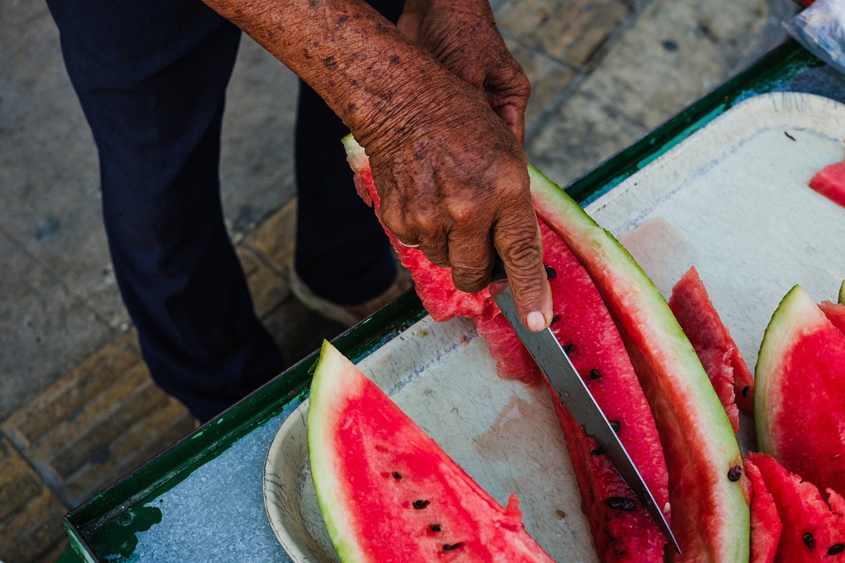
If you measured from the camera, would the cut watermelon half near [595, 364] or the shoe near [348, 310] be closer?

cut watermelon half

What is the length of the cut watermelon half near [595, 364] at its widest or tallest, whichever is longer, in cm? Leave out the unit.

35.5

